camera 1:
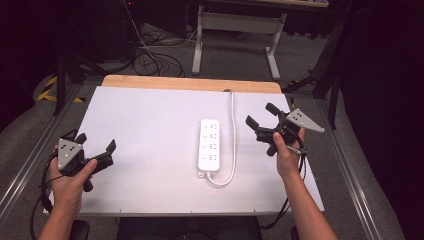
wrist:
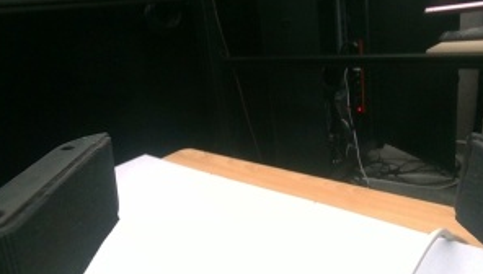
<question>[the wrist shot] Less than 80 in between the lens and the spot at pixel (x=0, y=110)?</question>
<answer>yes</answer>
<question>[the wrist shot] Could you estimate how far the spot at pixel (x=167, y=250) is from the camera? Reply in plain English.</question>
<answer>Along the camera's viewing axis, the spot at pixel (x=167, y=250) is 16.4 in out.</answer>
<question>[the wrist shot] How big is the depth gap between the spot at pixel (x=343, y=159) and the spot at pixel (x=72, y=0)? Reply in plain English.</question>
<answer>The camera's distance to the spot at pixel (x=343, y=159) is greater than its distance to the spot at pixel (x=72, y=0) by 41.3 in.</answer>
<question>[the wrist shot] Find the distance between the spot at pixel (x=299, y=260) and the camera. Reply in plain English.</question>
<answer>Seen from the camera, the spot at pixel (x=299, y=260) lies at a depth of 14.6 in.</answer>
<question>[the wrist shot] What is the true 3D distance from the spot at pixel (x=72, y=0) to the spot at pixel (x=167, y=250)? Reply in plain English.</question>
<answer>As the crow flies, the spot at pixel (x=72, y=0) to the spot at pixel (x=167, y=250) is 32.7 in.</answer>
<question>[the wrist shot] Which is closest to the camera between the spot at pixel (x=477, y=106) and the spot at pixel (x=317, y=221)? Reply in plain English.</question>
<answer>The spot at pixel (x=477, y=106) and the spot at pixel (x=317, y=221) differ in depth, and the closer of them is the spot at pixel (x=317, y=221).</answer>
